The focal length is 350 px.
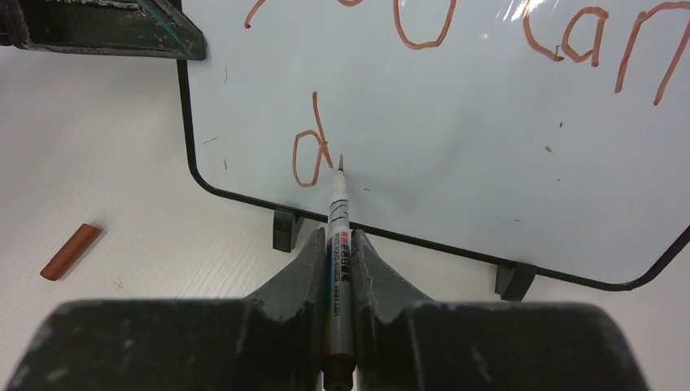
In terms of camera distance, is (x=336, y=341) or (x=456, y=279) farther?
(x=456, y=279)

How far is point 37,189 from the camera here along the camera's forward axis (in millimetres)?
259

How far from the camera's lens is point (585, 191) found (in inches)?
7.71

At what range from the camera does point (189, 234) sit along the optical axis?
254 mm

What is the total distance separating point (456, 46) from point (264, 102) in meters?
0.108

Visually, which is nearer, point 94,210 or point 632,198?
point 632,198

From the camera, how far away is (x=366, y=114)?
7.73 inches

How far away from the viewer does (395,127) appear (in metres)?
0.197

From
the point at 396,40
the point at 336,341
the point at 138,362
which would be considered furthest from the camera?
the point at 396,40

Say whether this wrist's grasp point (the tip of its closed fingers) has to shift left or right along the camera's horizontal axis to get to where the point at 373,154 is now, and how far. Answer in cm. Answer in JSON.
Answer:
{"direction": "right", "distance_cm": 2.0}

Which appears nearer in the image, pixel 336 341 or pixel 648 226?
pixel 336 341

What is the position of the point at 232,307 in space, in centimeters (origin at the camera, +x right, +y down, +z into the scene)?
(-1.2, 1.2, 3.7)

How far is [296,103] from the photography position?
0.655ft

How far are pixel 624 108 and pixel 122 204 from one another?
0.318 meters

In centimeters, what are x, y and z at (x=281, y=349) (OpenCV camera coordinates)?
(-0.9, 2.2, 5.0)

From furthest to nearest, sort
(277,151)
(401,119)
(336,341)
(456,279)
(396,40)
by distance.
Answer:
(456,279), (277,151), (401,119), (396,40), (336,341)

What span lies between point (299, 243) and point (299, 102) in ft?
0.345

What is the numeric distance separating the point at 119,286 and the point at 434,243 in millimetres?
216

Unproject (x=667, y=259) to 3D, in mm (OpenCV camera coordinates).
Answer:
(190, 37, 204)

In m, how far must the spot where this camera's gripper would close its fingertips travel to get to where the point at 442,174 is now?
0.089

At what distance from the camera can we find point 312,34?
178mm

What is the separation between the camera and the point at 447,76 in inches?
7.03

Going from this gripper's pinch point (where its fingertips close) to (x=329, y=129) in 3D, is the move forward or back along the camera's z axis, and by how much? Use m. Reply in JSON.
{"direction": "forward", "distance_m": 0.055}

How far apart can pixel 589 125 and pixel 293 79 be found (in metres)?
0.156

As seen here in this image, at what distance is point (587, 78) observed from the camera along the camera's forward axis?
167mm

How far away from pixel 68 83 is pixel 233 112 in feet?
0.623

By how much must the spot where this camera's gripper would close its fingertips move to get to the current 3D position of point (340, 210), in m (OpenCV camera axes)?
(0.000, -0.010, 0.022)
